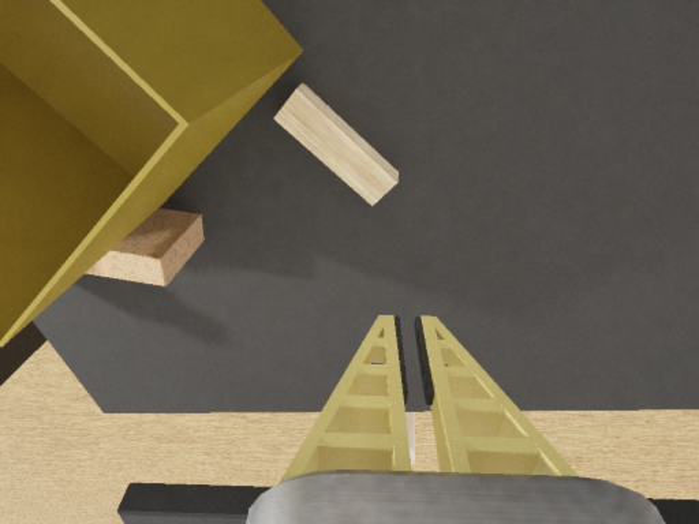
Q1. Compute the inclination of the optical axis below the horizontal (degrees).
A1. approx. 55 degrees

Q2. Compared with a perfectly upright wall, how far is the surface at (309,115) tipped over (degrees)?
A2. approx. 90 degrees

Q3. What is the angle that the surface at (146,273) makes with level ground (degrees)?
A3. approx. 0 degrees

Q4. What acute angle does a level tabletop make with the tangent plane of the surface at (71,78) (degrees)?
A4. approx. 0 degrees

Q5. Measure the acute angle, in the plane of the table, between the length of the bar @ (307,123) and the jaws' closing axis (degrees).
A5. approx. 41 degrees

